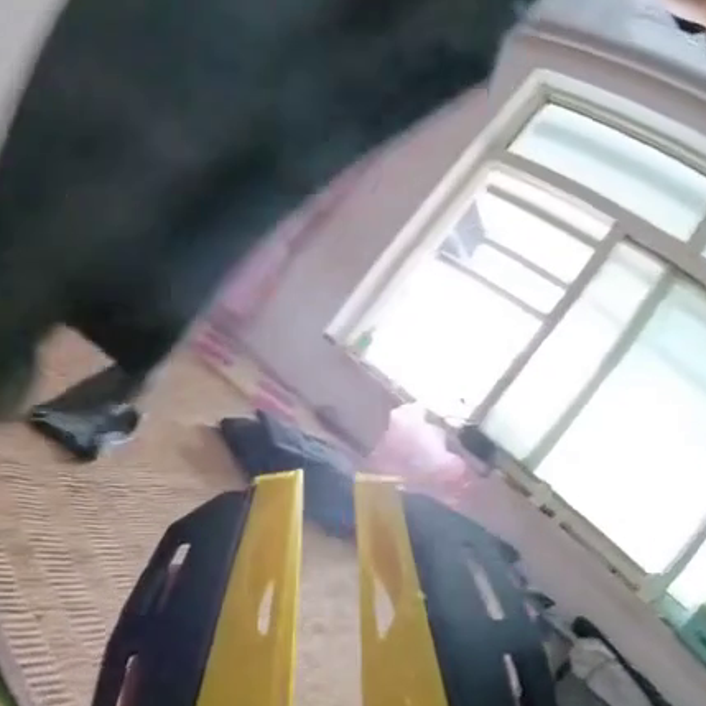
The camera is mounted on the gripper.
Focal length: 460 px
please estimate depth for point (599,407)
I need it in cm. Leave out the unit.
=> 232.8
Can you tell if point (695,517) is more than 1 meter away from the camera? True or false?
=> True.
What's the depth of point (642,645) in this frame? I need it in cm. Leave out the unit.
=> 182.4
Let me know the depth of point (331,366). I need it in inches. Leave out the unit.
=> 109.7
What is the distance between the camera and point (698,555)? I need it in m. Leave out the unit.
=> 1.877
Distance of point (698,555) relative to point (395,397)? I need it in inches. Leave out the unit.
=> 74.1
